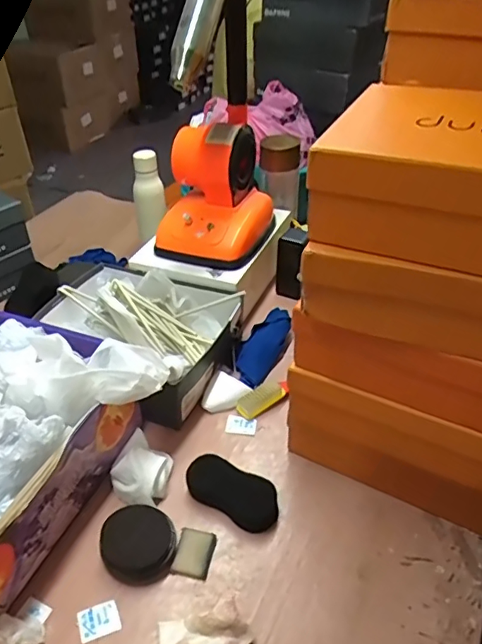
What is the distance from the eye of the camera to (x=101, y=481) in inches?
27.64

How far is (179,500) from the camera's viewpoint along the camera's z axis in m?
0.699

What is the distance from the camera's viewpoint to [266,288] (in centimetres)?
108.0

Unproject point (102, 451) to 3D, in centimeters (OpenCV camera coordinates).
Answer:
(-18.8, 17.5, 69.0)

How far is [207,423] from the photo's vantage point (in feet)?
2.655

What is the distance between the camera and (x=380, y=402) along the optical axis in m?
0.609

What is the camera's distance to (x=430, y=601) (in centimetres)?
59.7

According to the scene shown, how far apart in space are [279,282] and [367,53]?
54.0 cm

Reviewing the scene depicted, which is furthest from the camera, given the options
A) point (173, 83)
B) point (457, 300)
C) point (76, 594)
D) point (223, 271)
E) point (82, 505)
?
point (223, 271)

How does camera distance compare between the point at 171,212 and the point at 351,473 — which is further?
the point at 171,212

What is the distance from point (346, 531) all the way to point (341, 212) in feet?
1.334

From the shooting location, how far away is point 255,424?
804 mm

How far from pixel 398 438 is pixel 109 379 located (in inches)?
13.96

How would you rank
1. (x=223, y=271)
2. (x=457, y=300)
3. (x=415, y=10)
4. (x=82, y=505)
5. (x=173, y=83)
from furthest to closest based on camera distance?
(x=223, y=271) → (x=173, y=83) → (x=82, y=505) → (x=415, y=10) → (x=457, y=300)

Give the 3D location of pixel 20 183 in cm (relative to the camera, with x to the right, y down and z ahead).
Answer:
(-104.4, -65.2, 243.1)

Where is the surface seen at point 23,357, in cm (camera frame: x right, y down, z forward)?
(-30.5, 4.9, 70.9)

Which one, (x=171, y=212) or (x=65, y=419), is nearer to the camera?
(x=65, y=419)

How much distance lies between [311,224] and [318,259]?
0.111 ft

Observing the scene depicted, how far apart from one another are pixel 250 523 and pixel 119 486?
18.4 cm

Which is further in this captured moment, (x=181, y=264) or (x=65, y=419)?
(x=181, y=264)

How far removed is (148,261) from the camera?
970 millimetres

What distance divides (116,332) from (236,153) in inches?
14.83

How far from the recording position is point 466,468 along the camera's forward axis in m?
0.601
